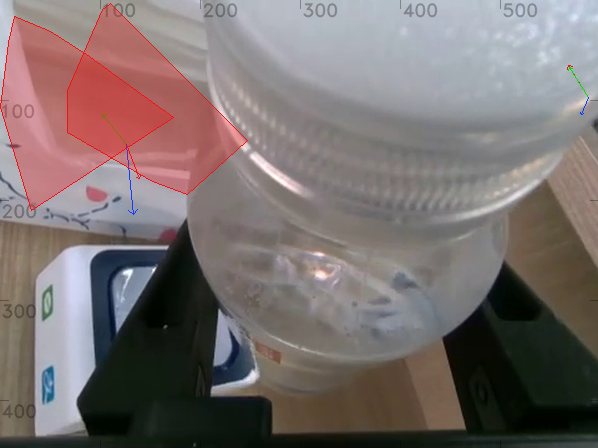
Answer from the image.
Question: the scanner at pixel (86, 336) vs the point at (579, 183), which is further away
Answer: the point at (579, 183)

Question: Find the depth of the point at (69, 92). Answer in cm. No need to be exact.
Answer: about 33 centimetres

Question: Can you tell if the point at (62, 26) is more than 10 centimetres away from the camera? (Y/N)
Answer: Y

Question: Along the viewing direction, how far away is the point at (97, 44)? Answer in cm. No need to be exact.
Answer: about 33 centimetres

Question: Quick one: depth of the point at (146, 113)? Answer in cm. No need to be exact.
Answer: about 37 centimetres

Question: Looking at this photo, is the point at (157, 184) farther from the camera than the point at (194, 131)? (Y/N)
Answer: N

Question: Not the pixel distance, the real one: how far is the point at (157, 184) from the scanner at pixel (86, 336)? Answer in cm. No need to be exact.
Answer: about 9 centimetres

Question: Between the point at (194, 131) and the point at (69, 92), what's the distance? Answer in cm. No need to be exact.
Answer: about 12 centimetres

